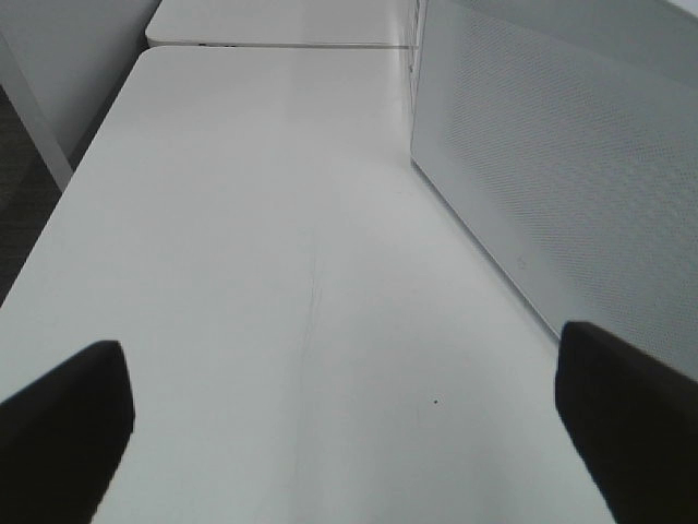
distance camera pixel (473, 21)
[a] 146.0 cm
[b] 38.5 cm
[c] 74.9 cm
[b] 38.5 cm

Who is nearer to the camera, pixel (382, 338) or pixel (328, 216)?
[a] pixel (382, 338)
[b] pixel (328, 216)
[a] pixel (382, 338)

How far back from the lens is the white tabletop at (272, 240)?
[a] 49.1 cm
[b] 24.3 cm
[a] 49.1 cm

